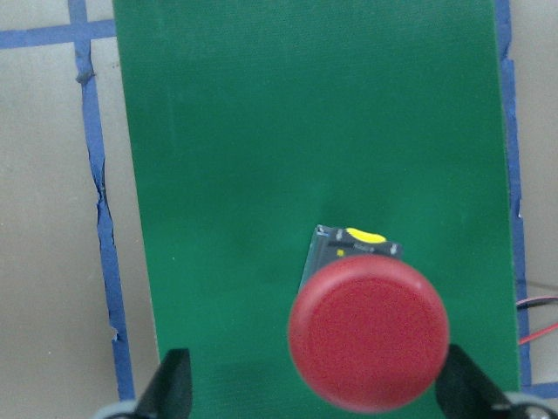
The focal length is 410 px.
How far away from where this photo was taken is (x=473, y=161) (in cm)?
16.1

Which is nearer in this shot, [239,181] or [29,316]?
[239,181]

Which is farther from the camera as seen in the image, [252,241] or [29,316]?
[29,316]

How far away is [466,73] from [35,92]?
0.759 ft

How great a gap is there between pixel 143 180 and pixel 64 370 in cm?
15.9

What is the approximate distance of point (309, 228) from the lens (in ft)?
0.542

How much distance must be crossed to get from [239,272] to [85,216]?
0.414 ft

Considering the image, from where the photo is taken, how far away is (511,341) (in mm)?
165

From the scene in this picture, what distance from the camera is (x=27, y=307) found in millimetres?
246

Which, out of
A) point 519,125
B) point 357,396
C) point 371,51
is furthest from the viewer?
point 519,125

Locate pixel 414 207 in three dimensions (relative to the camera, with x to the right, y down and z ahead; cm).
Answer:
(5.4, -0.1, 16.3)

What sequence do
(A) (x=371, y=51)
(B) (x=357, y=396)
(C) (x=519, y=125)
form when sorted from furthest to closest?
(C) (x=519, y=125)
(A) (x=371, y=51)
(B) (x=357, y=396)

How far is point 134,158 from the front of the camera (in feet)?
0.539

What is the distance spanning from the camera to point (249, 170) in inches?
6.46

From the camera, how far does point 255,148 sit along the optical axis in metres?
0.163

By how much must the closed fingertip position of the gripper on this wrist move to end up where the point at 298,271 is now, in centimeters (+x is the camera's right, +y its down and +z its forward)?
(-0.4, -3.2, 0.6)

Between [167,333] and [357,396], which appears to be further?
[167,333]

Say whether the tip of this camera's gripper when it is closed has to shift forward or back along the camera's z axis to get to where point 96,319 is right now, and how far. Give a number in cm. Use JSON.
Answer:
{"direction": "forward", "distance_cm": 8.5}

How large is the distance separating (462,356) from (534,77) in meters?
0.178

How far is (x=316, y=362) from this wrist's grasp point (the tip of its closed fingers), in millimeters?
35

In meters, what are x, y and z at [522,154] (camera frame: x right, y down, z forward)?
(0.139, -0.031, 0.232)

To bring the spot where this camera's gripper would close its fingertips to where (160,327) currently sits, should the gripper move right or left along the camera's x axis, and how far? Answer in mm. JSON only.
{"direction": "left", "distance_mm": 62}

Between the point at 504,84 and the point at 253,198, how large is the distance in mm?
167

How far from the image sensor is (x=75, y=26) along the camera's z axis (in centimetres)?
23.4

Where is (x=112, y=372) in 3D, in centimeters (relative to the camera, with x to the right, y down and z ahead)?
(-10.3, 9.9, 24.7)

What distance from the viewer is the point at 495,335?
16.5 centimetres
